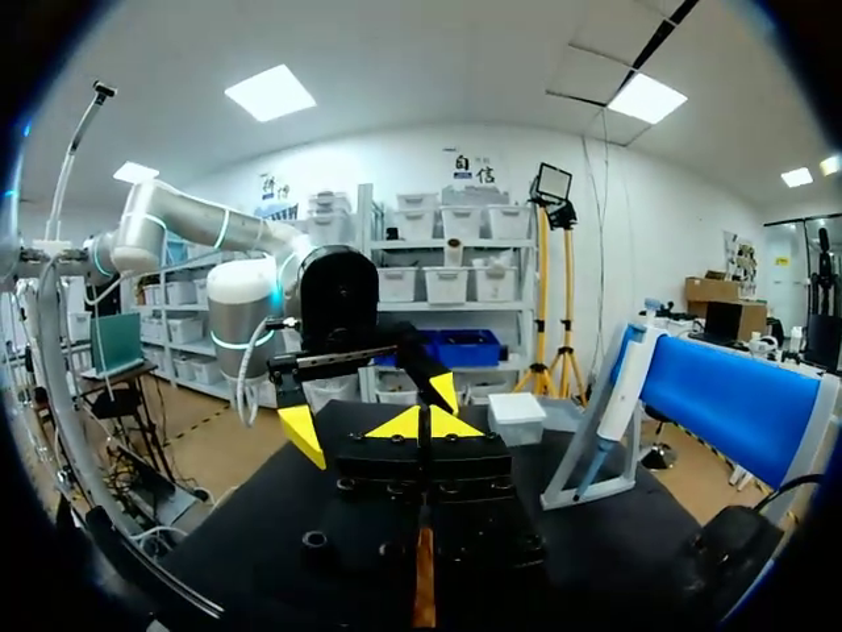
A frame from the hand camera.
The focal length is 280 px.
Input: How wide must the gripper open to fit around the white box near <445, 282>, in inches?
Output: 9.8in
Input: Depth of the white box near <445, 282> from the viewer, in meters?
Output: Its depth is about 1.734m.
